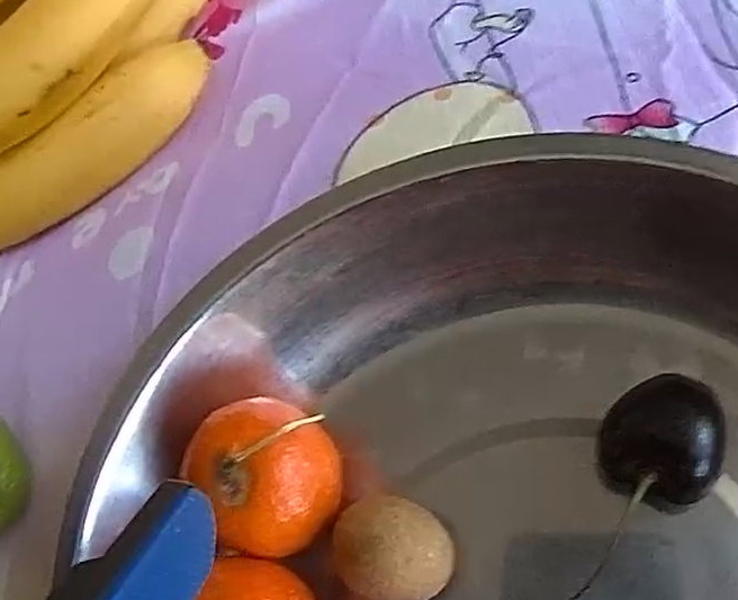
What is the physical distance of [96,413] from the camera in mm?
195

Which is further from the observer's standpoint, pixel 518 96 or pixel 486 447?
pixel 518 96

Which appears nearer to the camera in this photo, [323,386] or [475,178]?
[475,178]

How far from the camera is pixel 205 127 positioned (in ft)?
0.759

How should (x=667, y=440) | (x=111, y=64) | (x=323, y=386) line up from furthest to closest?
(x=111, y=64) > (x=323, y=386) > (x=667, y=440)

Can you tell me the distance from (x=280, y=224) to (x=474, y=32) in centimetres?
10.1

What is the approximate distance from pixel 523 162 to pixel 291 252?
0.191 ft

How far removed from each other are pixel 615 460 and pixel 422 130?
11.1cm

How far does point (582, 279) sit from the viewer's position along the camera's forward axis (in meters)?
0.166

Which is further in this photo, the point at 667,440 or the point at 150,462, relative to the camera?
the point at 150,462

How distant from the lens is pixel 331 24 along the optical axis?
23.4cm

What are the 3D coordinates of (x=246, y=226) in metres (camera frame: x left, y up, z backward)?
(0.036, 0.021, -0.202)

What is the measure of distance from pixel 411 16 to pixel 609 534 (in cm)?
17.7

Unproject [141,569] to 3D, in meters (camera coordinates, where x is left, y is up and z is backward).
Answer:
(0.033, -0.037, -0.089)

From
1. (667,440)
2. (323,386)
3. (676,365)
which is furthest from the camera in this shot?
(323,386)

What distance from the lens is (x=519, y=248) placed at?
0.165 m

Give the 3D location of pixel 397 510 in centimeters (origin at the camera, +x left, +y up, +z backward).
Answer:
(-0.5, -4.5, -14.5)

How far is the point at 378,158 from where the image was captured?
199 millimetres

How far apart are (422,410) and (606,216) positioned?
2.58 inches

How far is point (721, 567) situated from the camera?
5.33 inches

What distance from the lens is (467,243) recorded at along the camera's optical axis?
0.166m

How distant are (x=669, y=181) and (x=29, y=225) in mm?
211

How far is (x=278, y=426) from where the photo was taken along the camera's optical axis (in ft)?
0.499
